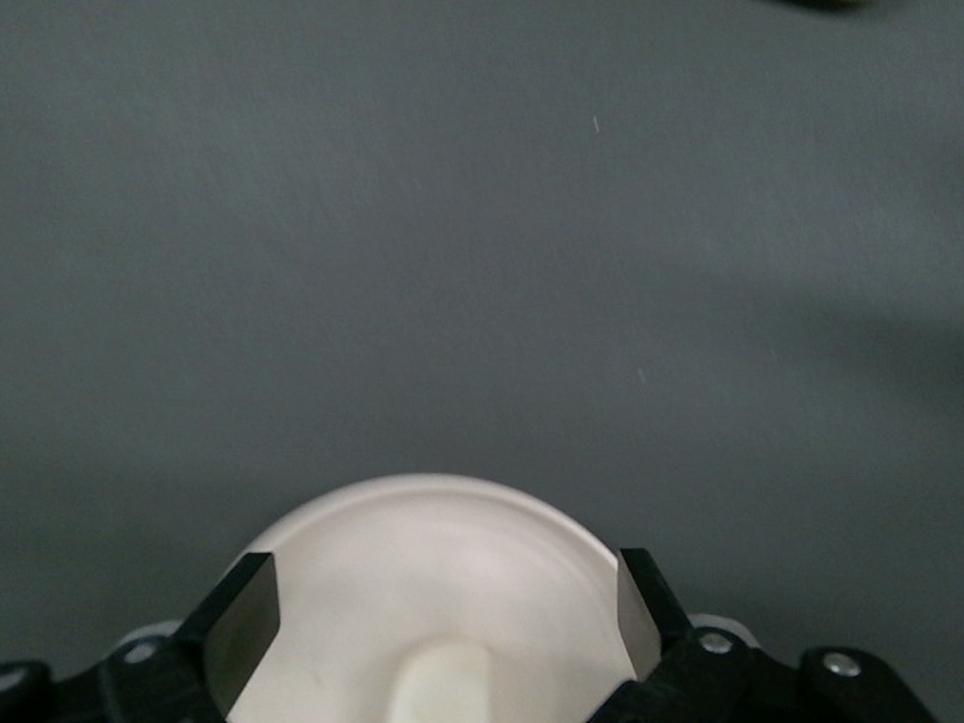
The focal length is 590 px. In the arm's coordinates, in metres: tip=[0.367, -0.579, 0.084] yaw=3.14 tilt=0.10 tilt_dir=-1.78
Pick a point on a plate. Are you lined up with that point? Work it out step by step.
Plate: at (422, 543)
Spot straight below the gripper: (459, 517)
Gap right in the picture ≈ -0.016 m
Gap up in the picture ≈ -0.011 m
Picture right, in the arm's axes = (cos(yaw), sin(yaw)) = (cos(3.14), sin(3.14)) = (-1.000, 0.002)
Picture up, in the arm's axes = (-sin(yaw), cos(yaw)) = (-0.002, -1.000)
Move = gap right × picture right + gap up × picture up = -0.016 × (-1.000, 0.002) + (-0.011) × (-0.002, -1.000) = (0.016, 0.011) m
New position = tip + move = (0.367, -0.579) + (0.016, 0.011) = (0.383, -0.568) m
Length of the move = √(0.016² + 0.011²) = 0.019 m
Lined up (within 0.02 m)? 0.019 < 0.02, so yes
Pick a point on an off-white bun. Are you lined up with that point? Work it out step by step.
Off-white bun: at (452, 687)
Spot straight below the gripper: (459, 517)
Gap right in the picture ≈ -0.004 m
Gap up in the picture ≈ -0.073 m
Picture right, in the arm's axes = (cos(yaw), sin(yaw)) = (cos(3.14), sin(3.14)) = (-1.000, 0.002)
Picture up, in the arm's axes = (-sin(yaw), cos(yaw)) = (-0.002, -1.000)
Move = gap right × picture right + gap up × picture up = -0.004 × (-1.000, 0.002) + (-0.073) × (-0.002, -1.000) = (0.004, 0.073) m
New position = tip + move = (0.367, -0.579) + (0.004, 0.073) = (0.371, -0.506) m
Length of the move = √(0.004² + 0.073²) = 0.073 m
Lined up (within 0.02 m)? 0.073 ≥ 0.02, so no
